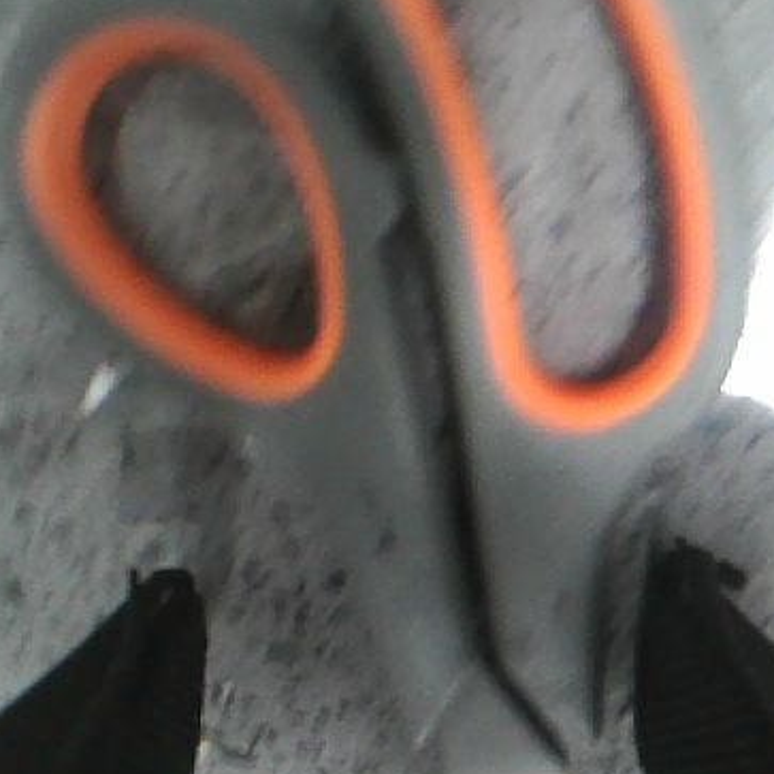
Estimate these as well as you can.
Right now, the scissors is 13 mm from the gripper tips.
